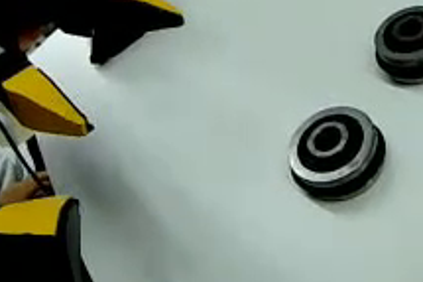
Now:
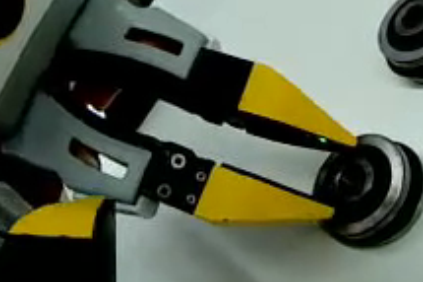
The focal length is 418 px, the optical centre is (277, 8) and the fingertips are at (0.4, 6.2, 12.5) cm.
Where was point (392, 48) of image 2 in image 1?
[385, 46]
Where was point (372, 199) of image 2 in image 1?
[339, 159]
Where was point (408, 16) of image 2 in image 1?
[405, 26]
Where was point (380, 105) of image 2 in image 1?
[360, 89]
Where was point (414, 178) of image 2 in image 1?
[377, 153]
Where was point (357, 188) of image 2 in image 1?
[328, 146]
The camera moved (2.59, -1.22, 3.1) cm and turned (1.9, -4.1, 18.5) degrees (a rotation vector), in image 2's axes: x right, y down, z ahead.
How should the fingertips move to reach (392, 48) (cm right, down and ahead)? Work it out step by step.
Same point in image 1: (385, 46)
Lens distortion: small
With the camera's turn undone = (385, 46) rotated by (-1.9, 4.1, -18.5) degrees = (426, 19)
Parallax in x = 426 - 392 = 34 px
Pixels from centre = 426 - 277 = 149 px
Depth = (focal length * move right - pixels from centre * move ahead) / parallax = (418 * 2.59 - 149 * 3.1) / 34 = (1082.62 - 461.9) / 34 = 620.72 / 34 = 18.3 cm
Right of the camera: about 5.2 cm
Down from the camera: about 1.8 cm
Offset = (right, down, depth) - fingertips = (5.2, 1.8, 18.3) - (0.4, 6.2, 12.5) = (4.8, -4.4, 5.8) cm
Between the fingers? no
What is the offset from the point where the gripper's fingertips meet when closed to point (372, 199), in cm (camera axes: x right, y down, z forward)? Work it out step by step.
Same point in image 1: (339, 159)
Lens distortion: too large to triangulate
Depth by eye: about 13.1 cm
Right of the camera: about 3.3 cm
Down from the camera: about 6.6 cm
Offset = (right, down, depth) - fingertips = (3.3, 6.6, 13.1) - (0.4, 6.2, 12.5) = (2.9, 0.4, 0.6) cm
Between the fingers? maybe
